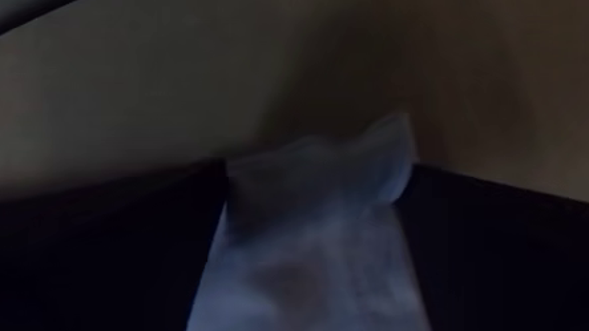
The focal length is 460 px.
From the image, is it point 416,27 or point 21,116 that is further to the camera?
point 21,116

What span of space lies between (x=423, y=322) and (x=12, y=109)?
145 mm

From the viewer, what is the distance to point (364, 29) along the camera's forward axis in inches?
4.70

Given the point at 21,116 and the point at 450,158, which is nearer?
the point at 450,158

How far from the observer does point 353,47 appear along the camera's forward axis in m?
0.120

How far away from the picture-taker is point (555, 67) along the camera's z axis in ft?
0.360

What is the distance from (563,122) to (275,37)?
8.4 centimetres

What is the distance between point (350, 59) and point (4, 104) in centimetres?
12.2

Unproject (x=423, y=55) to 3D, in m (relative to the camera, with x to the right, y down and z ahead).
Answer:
(0.035, -0.029, 0.117)

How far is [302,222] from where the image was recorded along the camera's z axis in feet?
0.353

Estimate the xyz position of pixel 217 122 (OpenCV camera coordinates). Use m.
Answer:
(-0.021, -0.011, 0.126)

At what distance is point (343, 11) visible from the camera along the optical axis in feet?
0.396

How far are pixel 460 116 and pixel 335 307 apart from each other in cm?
5.8

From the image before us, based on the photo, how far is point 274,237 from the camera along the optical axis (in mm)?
108

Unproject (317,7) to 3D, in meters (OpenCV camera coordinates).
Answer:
(0.006, -0.044, 0.122)

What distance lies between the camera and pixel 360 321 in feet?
0.350

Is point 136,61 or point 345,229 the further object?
point 136,61

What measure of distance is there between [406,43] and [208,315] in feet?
0.290

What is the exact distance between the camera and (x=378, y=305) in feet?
0.351

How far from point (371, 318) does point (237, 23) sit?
8.8 cm

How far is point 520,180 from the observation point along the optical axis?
0.111 meters
